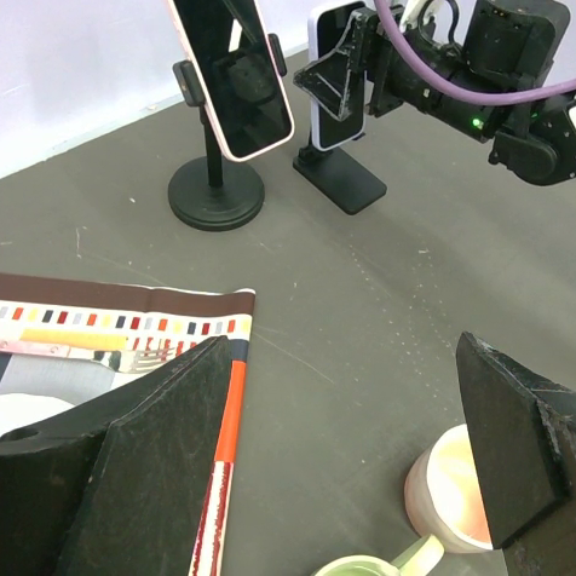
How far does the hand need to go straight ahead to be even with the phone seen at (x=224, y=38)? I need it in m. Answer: 0.319 meters ahead.
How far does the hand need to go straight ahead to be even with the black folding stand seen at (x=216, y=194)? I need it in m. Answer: 0.355 meters ahead.
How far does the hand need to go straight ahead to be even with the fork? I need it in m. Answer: 0.149 meters ahead.
